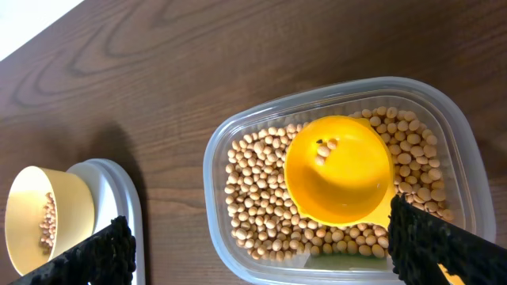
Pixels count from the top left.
the bowl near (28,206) lateral displacement from the gripper axis = Left: 27 cm.
end effector to the bowl axial = 18 cm.
L/R of the yellow handled scoop w.r.t. gripper = Right.
end effector approach distance the yellow handled scoop = 8 cm.
